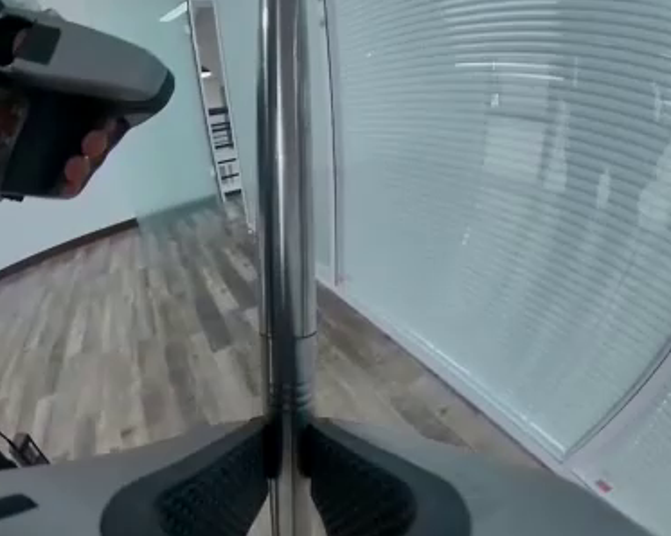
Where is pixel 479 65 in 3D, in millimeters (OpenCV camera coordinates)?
(318, -424, 487)

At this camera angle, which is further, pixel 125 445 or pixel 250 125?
pixel 250 125

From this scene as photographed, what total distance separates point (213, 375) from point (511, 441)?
919 mm

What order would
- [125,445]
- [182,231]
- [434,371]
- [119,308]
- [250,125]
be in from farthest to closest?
[182,231] → [250,125] → [119,308] → [434,371] → [125,445]

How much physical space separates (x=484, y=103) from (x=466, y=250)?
34.8 centimetres

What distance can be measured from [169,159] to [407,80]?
2170 mm

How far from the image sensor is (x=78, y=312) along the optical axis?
39.65 inches

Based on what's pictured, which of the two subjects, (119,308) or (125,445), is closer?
(125,445)

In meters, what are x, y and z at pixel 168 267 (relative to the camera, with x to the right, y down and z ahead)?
(-0.971, -0.014, 1.394)

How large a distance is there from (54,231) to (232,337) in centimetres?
208.1

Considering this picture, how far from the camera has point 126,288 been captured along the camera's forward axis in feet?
3.927

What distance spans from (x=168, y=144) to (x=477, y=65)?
2342 mm

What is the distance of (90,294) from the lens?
3.768 ft

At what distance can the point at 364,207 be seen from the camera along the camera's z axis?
3.075ft

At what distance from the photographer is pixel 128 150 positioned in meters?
1.728

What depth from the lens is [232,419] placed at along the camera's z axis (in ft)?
2.165

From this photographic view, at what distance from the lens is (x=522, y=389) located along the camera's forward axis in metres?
0.627

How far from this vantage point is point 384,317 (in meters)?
1.009

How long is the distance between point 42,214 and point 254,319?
7.035ft

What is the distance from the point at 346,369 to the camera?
839mm

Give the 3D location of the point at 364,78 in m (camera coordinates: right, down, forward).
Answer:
(0.101, -0.556, 0.722)

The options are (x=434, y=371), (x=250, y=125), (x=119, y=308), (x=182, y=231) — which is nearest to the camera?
(x=434, y=371)

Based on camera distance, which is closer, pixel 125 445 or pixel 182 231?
pixel 125 445
